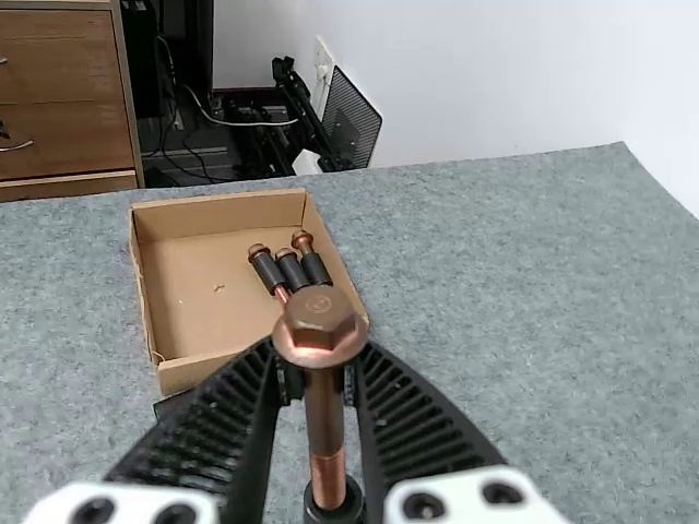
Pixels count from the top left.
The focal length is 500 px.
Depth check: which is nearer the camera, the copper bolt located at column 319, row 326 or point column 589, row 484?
The copper bolt located at column 319, row 326

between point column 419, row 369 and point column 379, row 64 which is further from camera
Point column 379, row 64

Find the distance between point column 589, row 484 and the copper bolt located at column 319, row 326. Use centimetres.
33.0 cm

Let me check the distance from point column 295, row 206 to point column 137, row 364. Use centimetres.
21.0 cm

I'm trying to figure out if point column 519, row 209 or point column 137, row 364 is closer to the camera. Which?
Point column 137, row 364

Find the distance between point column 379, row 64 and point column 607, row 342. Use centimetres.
91.1 cm

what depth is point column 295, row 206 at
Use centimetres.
50.5 cm

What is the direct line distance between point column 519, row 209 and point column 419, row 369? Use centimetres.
25.4 cm

